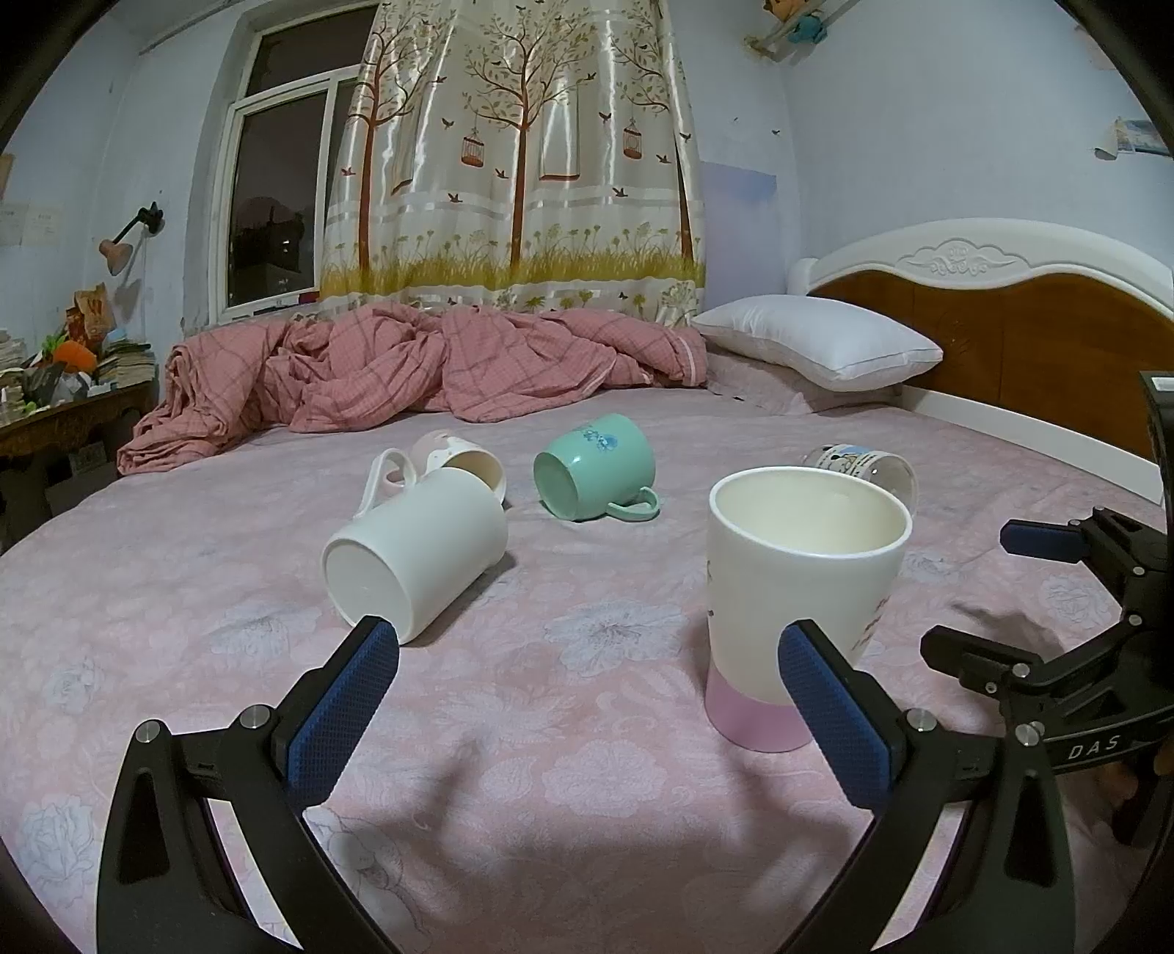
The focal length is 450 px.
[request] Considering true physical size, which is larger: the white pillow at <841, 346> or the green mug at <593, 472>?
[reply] white pillow
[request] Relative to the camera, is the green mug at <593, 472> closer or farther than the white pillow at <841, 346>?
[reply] closer
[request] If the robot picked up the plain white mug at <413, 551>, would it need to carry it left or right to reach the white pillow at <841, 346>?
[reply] right
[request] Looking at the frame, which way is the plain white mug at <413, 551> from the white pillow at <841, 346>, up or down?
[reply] down
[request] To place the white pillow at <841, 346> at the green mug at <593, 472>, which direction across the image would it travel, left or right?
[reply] left
